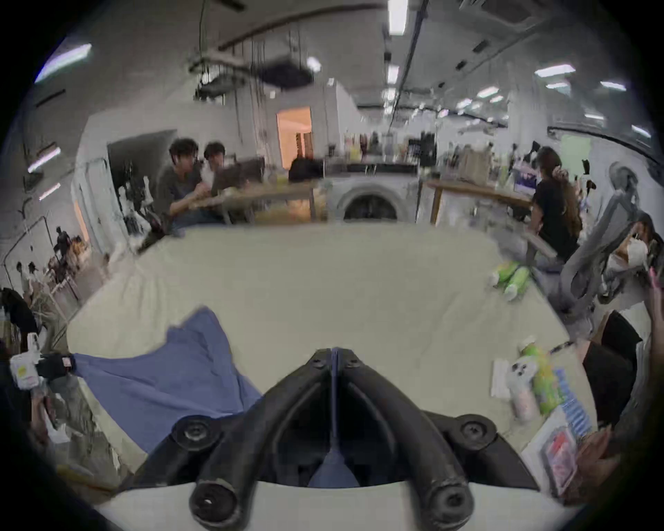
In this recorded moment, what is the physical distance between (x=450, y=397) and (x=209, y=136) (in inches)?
245.66

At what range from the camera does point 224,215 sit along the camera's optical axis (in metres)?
1.45

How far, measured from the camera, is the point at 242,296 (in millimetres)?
520

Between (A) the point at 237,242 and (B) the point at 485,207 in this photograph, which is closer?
(A) the point at 237,242

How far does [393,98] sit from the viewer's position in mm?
5409

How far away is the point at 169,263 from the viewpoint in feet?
2.40

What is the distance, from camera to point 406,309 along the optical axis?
0.44m

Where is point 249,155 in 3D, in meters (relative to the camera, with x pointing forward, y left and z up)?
(5.041, 2.506, 3.351)

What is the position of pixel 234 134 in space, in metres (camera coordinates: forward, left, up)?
(4.601, 2.918, 3.931)

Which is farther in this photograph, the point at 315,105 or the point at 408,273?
the point at 315,105

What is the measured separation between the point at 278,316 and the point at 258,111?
6582 mm

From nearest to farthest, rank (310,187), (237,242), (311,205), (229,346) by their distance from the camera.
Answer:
(229,346) < (237,242) < (310,187) < (311,205)

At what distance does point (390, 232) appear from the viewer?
0.82 metres

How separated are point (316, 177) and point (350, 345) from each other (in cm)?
105.7

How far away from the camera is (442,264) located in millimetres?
581

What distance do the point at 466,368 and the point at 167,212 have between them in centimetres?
189.5

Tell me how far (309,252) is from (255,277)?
0.22 m

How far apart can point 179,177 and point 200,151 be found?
400.0cm

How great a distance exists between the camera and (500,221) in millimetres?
2370

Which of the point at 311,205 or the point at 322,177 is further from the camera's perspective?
the point at 311,205

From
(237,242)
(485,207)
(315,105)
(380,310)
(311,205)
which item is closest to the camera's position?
(380,310)

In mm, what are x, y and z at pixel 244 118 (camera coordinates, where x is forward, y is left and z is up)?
(4386, 2592, 4383)

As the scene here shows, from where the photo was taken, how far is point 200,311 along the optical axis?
17.67 inches
